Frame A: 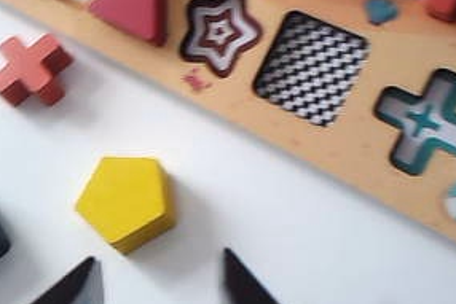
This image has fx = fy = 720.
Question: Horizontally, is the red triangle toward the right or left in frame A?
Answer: Left.

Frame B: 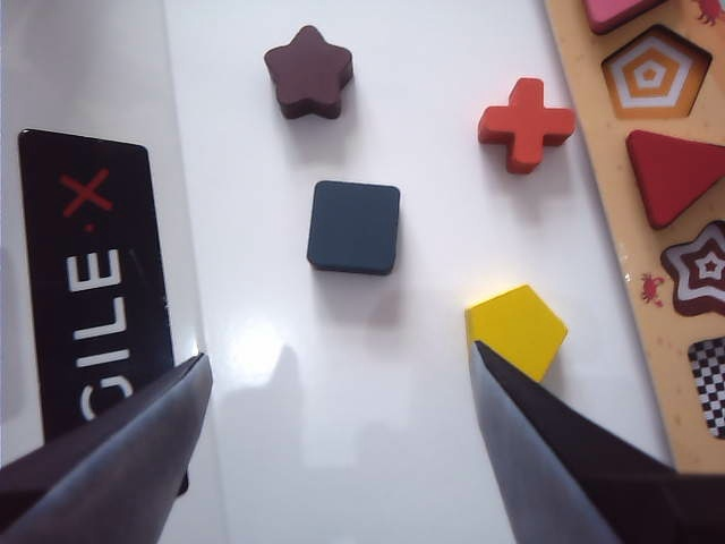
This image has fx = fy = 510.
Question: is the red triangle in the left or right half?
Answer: Right.

